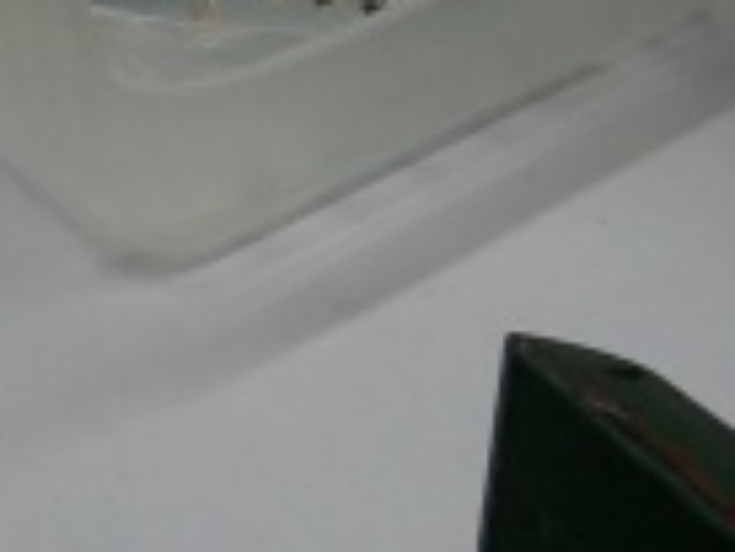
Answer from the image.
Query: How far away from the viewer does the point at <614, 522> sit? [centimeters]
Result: 8.9 cm, roughly.
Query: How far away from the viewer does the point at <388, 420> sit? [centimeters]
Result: 23.1 cm, roughly.
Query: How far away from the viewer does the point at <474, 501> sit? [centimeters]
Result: 21.8 cm, roughly.
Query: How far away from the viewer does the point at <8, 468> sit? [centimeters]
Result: 20.6 cm, roughly.
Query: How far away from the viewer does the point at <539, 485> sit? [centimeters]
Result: 9.8 cm, roughly.
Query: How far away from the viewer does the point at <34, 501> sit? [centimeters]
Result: 20.1 cm, roughly.
